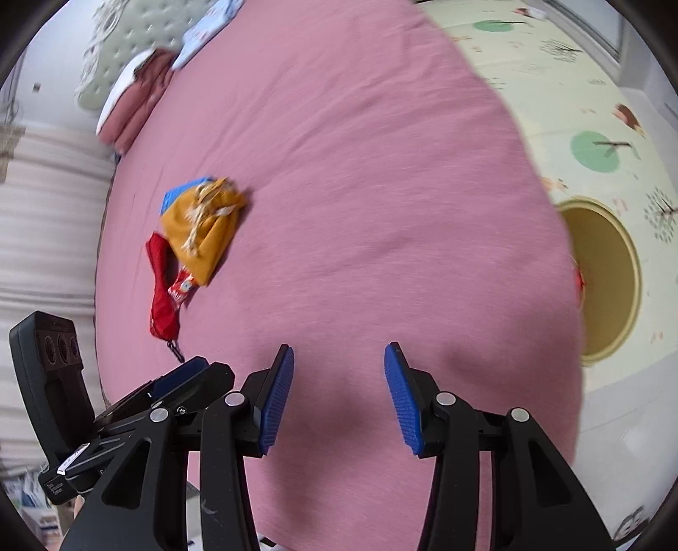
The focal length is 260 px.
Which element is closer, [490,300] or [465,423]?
[465,423]

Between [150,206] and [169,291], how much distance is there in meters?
0.380

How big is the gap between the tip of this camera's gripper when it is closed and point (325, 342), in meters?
0.104

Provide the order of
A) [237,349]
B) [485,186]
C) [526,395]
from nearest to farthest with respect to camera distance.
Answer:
[526,395] < [485,186] < [237,349]

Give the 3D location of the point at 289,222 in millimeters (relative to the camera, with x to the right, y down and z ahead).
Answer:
(-52, -66, 269)

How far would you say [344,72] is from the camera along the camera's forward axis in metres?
0.255

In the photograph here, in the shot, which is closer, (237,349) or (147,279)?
(237,349)

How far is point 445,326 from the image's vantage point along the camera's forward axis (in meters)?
0.184

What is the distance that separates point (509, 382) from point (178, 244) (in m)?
0.399

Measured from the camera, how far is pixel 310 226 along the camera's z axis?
9.98 inches

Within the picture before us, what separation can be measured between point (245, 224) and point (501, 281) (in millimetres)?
284

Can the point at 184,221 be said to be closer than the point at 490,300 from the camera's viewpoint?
No

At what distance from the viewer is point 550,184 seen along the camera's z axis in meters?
0.157

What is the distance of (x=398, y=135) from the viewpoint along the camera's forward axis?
216 millimetres

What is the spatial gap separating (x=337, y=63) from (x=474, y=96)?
19.5cm

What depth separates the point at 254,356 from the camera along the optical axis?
0.275 metres

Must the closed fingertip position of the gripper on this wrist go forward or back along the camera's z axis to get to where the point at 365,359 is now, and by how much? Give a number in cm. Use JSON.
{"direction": "forward", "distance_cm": 8.2}

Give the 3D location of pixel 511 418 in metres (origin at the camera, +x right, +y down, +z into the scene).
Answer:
(0.058, 0.044, 0.064)

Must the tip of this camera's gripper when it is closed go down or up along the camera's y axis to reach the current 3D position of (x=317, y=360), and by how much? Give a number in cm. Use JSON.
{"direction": "down", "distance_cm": 3.4}

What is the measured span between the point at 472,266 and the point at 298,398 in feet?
0.657

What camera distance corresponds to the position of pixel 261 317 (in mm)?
275

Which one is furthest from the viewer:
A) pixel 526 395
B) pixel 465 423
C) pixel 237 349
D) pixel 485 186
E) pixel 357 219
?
pixel 237 349

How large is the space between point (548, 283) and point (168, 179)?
708 mm

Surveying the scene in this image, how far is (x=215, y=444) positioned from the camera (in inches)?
2.29

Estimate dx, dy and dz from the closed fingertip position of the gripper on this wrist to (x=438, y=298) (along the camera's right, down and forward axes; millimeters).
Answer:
(75, -26, 59)

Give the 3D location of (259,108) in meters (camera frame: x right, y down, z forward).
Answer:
(-0.124, -0.277, 0.328)

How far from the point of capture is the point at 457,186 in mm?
188
